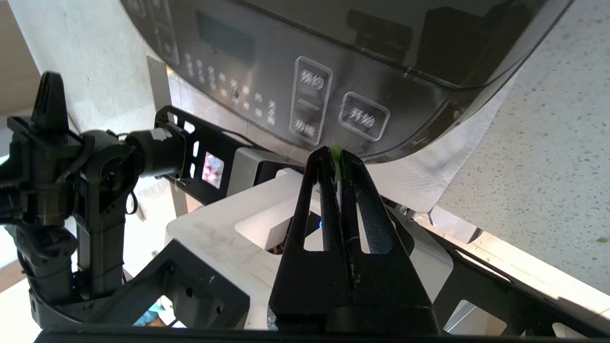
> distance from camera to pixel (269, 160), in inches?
Somewhere near 19.3 in.
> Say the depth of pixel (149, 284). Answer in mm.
I'd estimate 255 mm.
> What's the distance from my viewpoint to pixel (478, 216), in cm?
Estimated at 34.0 cm.
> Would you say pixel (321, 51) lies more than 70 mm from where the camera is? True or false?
True.
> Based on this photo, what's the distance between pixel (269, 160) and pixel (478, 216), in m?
Best guess: 0.299 m.
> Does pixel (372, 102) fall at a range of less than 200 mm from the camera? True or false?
True.
